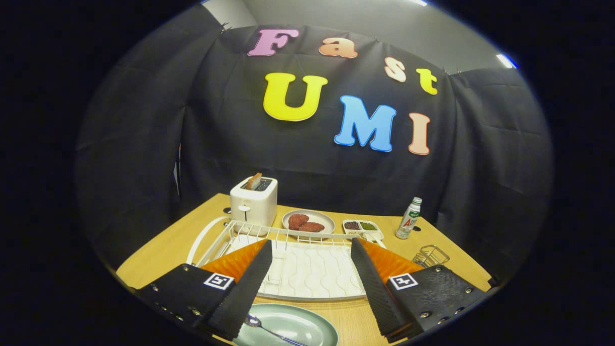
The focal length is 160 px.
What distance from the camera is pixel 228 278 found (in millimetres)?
65

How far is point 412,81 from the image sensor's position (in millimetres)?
777

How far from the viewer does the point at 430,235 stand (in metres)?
0.574

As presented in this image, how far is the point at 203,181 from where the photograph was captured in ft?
2.620

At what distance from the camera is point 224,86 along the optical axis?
2.315ft

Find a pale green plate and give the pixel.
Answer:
(301,325)

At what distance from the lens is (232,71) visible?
2.264 feet

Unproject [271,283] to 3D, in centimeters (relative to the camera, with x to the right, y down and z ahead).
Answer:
(-8.4, 27.4, 27.3)

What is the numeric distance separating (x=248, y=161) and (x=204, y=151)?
278 millimetres

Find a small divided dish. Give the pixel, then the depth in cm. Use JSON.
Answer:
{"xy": [362, 226], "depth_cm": 63.0}

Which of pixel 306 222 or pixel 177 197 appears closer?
pixel 306 222

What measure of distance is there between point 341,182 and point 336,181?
2.8 centimetres

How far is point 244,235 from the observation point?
0.441 m

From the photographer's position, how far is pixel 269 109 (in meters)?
0.765

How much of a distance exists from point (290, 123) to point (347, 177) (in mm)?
437

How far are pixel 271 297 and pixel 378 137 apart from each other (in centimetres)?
92.4

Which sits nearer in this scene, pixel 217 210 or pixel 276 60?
pixel 217 210

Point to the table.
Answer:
(161, 251)

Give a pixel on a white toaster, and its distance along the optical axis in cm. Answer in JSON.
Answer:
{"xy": [253, 201], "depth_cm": 43.7}

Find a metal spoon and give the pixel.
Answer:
(272, 331)

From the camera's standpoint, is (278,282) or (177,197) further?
(177,197)

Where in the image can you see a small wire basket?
(431, 255)

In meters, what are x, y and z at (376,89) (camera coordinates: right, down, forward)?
(0.390, -0.564, 0.782)
